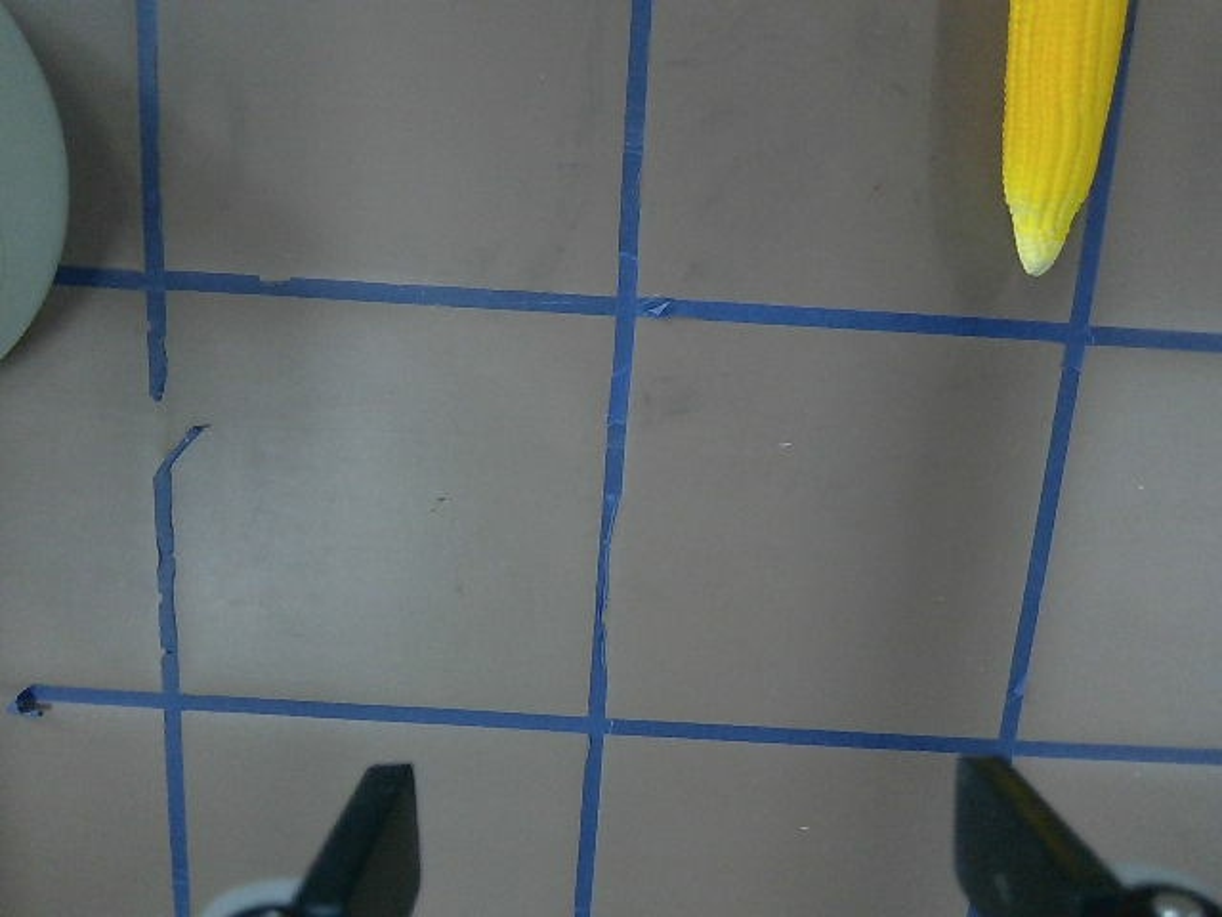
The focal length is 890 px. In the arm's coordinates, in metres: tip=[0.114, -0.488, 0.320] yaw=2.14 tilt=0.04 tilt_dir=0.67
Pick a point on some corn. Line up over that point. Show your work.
Corn: pixel (1062, 56)
Where the gripper would land: (639, 483)
Error right in the image ≈ 0.189 m
Error up in the image ≈ 0.195 m
Image right, in the arm's axes = (cos(yaw), sin(yaw)) = (cos(2.14), sin(2.14)) = (-0.539, 0.842)
Image up, in the arm's axes = (-sin(yaw), cos(yaw)) = (-0.842, -0.539)
Move = error right × image right + error up × image up = 0.189 × (-0.539, 0.842) + 0.195 × (-0.842, -0.539) = (-0.266, 0.054) m
New position = tip + move = (0.114, -0.488) + (-0.266, 0.054) = (-0.152, -0.434) m
Length of the move = √((-0.266)² + 0.054²) = 0.271 m
Lined up already (within 0.02 m)? 0.271 ≥ 0.02, so no
